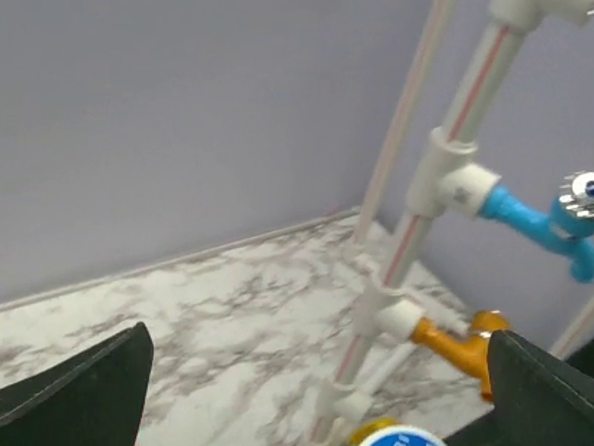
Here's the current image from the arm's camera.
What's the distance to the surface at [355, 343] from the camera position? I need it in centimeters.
53.9 cm.
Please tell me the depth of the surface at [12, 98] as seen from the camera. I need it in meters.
0.636 m.
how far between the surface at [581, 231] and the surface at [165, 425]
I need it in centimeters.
54.7 cm.
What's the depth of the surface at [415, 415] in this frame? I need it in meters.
0.786 m.
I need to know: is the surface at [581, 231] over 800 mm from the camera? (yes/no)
No.
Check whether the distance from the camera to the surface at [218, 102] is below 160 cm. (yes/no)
Yes.
